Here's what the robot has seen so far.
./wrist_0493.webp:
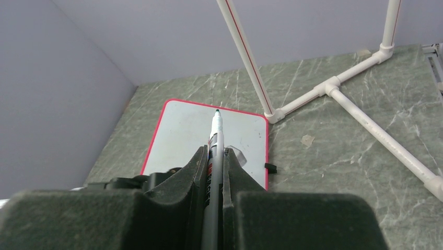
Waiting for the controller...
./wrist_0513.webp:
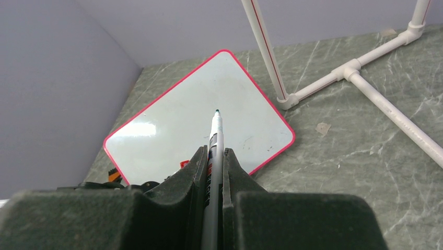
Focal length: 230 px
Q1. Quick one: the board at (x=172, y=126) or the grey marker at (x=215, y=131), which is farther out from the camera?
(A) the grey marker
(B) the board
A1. B

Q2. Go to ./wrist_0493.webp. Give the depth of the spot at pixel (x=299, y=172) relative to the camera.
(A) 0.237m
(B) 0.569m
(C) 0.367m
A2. B

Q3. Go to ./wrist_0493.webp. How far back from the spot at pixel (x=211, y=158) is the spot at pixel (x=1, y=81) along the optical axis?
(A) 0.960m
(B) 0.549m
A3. B

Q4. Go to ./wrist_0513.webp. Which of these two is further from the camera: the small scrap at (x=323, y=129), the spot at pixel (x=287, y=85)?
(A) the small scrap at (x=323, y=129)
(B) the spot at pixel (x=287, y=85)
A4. B

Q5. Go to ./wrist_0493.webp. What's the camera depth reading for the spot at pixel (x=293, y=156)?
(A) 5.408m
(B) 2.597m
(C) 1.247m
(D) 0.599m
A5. D

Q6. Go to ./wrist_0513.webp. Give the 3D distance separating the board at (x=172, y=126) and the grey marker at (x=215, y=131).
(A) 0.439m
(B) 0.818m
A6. A

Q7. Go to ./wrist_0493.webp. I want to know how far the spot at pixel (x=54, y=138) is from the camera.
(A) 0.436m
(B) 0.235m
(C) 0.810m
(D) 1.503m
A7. C

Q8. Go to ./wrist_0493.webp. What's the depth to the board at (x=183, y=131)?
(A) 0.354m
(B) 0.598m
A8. B

